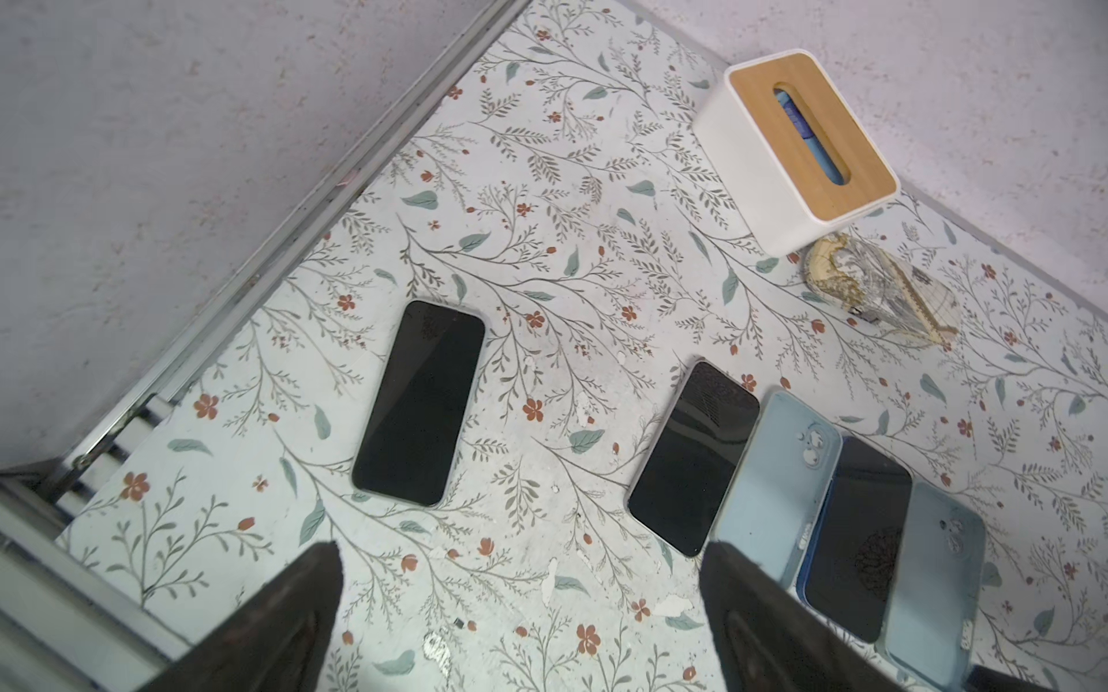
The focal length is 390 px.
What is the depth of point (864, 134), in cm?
38.4
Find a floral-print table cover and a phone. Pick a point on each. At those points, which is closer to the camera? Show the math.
Floral-print table cover: at (551, 210), depth: about 37.9 cm
Phone: at (413, 428), depth: about 29.7 cm
Depths: 29.7 < 37.9
Closer: phone
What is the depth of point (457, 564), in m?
0.287
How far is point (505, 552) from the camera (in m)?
0.294
